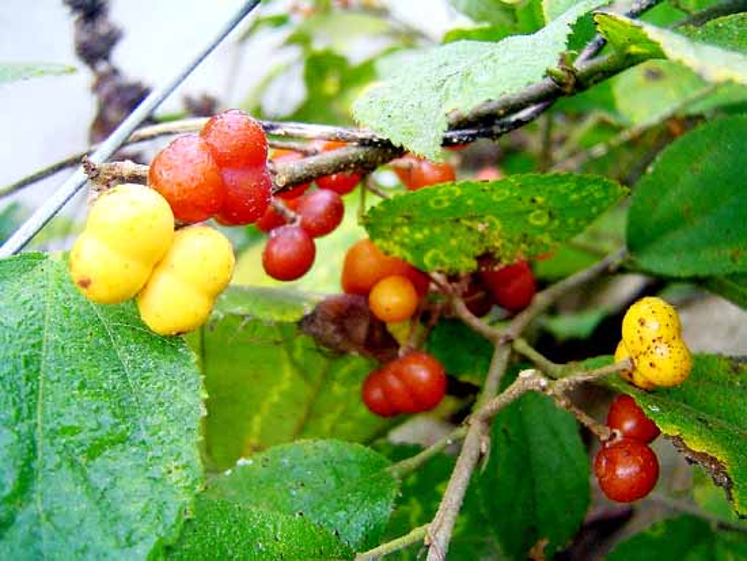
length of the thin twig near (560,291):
1.9 cm.
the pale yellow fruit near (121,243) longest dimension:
1.1 cm.
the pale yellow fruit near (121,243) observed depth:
11.7 cm.
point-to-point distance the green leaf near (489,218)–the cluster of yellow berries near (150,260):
4.6 cm.
